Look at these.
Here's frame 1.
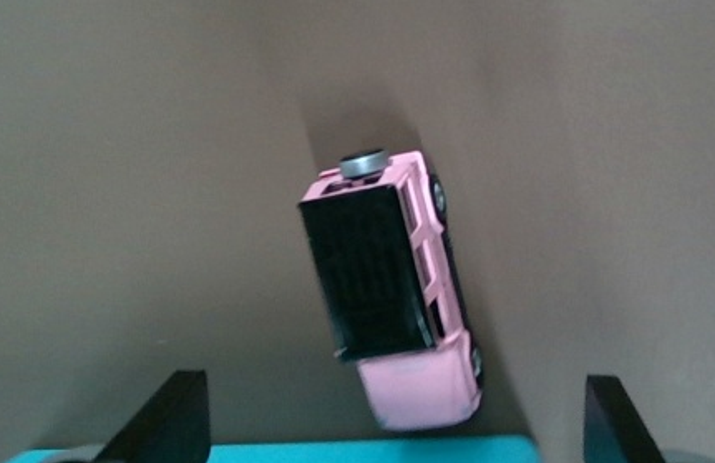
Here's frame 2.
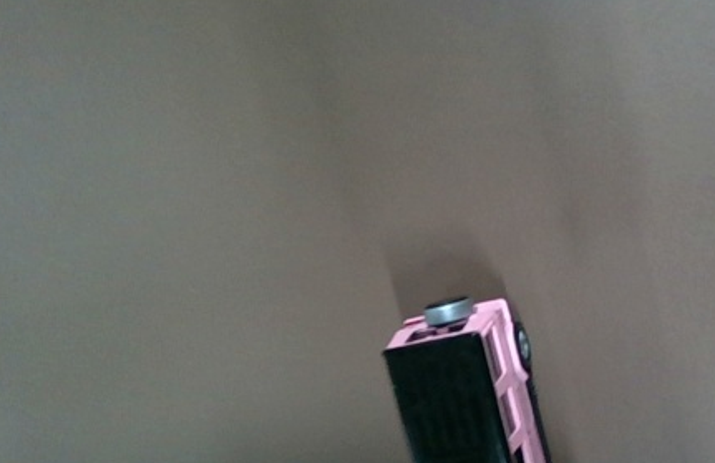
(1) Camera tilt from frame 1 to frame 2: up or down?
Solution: up
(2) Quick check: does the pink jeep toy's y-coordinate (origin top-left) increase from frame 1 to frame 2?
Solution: yes
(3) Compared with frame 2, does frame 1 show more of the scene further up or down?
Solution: down
